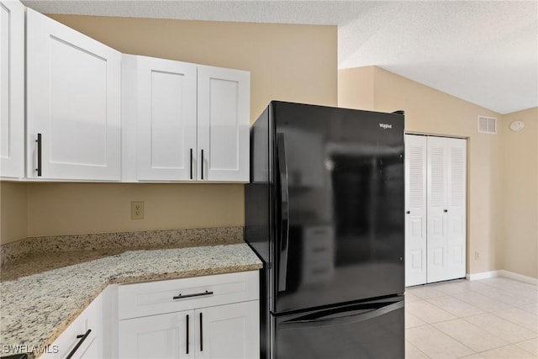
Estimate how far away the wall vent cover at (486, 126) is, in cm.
411.3
